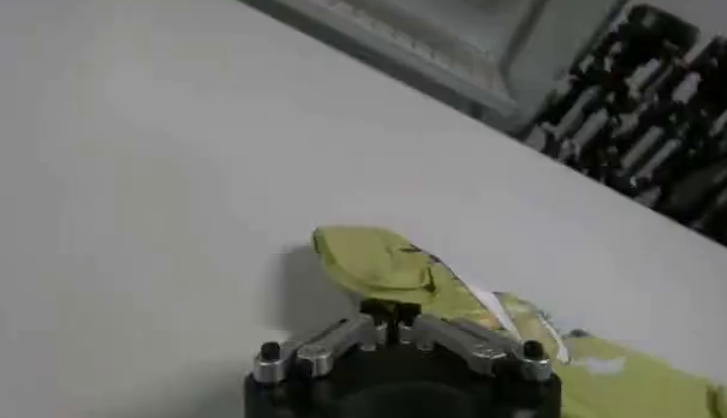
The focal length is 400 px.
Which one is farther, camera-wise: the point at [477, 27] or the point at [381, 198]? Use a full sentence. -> Comparing the point at [381, 198] and the point at [477, 27], the more distant object is the point at [477, 27].
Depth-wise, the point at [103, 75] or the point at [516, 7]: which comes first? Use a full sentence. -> From the camera's viewpoint, the closer of the point at [103, 75] and the point at [516, 7] is the point at [103, 75].
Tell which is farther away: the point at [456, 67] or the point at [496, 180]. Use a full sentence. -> Of the point at [456, 67] and the point at [496, 180], the one farther from the camera is the point at [456, 67].
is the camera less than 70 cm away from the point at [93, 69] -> Yes
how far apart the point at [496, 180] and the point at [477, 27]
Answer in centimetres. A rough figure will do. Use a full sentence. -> The actual distance between the point at [496, 180] and the point at [477, 27] is close to 98 cm.
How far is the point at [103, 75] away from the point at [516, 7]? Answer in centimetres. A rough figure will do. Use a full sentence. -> The real-world distance between the point at [103, 75] and the point at [516, 7] is approximately 124 cm.
